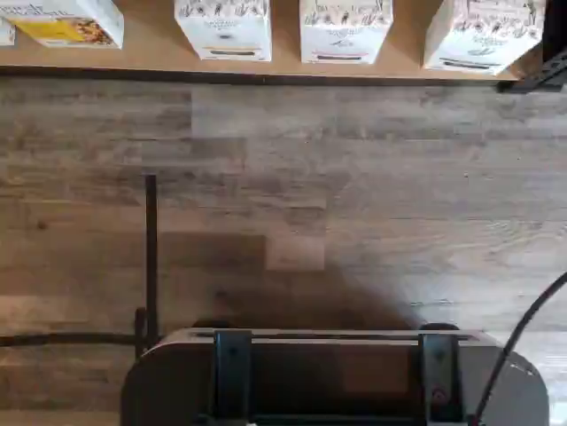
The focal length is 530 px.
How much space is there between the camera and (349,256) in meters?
0.959

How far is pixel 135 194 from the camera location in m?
0.970

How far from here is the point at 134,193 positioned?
38.19 inches

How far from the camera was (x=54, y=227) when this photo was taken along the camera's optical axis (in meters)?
0.973

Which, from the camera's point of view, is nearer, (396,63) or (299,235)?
(396,63)

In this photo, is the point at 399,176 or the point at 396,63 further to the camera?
the point at 399,176

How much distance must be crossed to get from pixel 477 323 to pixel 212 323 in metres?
0.474

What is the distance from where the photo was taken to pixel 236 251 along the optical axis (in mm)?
965

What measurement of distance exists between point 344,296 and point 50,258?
53.6 centimetres

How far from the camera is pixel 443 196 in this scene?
956 millimetres

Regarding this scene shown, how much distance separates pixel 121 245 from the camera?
97.0 centimetres

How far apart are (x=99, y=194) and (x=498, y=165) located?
0.717 metres

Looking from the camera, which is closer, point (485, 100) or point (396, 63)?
point (396, 63)

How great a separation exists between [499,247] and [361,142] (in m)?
0.306

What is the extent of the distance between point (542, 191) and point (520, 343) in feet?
0.894

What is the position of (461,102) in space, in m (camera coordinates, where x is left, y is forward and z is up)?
(-0.303, 0.957, 0.214)

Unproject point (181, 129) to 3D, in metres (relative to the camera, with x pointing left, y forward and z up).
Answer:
(0.199, 0.968, 0.169)

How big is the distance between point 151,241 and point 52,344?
255 millimetres

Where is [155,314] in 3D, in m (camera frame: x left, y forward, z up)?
(0.245, 0.967, -0.166)

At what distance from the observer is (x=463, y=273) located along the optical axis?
955 millimetres

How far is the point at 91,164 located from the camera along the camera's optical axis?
972mm
